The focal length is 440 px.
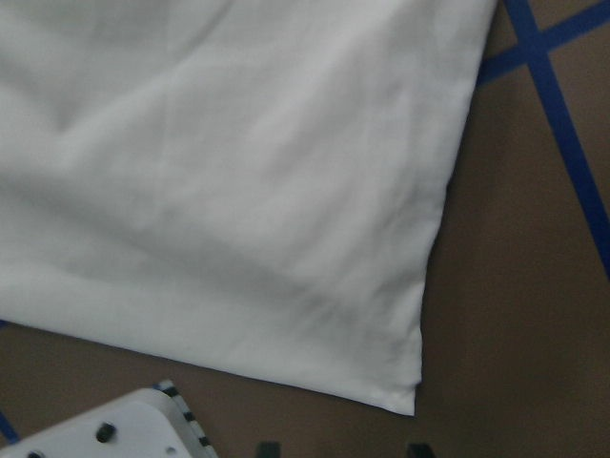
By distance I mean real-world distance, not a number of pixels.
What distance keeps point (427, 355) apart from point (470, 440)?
57mm

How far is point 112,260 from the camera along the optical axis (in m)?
0.257

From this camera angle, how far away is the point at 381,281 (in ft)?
0.755

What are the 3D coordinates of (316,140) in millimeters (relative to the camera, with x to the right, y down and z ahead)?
(5, -43, 220)

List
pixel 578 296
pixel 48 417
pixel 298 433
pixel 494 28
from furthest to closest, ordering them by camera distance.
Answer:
pixel 48 417 → pixel 298 433 → pixel 578 296 → pixel 494 28

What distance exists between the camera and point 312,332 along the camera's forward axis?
24.6 cm

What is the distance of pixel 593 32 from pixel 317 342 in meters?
0.203

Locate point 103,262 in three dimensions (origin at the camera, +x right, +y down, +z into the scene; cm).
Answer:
(-11.9, 2.1, 25.9)

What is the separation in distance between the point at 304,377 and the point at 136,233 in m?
0.125

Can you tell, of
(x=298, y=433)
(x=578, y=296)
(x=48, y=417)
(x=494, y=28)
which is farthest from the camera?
(x=48, y=417)

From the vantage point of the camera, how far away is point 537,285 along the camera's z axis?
22.7 cm

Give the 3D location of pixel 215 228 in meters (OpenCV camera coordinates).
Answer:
(-0.048, 0.000, 0.232)

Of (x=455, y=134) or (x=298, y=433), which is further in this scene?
(x=298, y=433)

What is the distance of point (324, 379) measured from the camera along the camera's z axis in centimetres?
25.1

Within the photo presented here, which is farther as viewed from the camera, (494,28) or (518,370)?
(518,370)

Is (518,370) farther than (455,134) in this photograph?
Yes

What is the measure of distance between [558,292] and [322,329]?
124 mm

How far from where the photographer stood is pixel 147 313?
0.855 feet

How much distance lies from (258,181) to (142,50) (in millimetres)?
89

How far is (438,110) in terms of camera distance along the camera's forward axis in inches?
8.36

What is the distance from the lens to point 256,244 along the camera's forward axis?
9.05 inches

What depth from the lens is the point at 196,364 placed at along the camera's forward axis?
0.265 m
